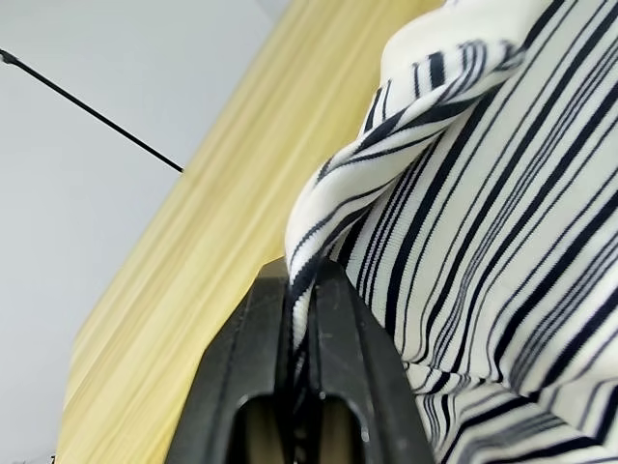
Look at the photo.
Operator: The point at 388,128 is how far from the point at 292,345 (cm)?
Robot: 5.8
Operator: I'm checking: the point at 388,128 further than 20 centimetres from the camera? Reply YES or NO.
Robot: NO
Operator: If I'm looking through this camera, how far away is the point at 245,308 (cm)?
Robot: 6.4
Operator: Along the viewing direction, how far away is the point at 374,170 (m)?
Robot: 0.075
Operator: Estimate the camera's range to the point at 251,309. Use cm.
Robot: 6.3
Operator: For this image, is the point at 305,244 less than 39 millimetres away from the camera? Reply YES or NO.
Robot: NO
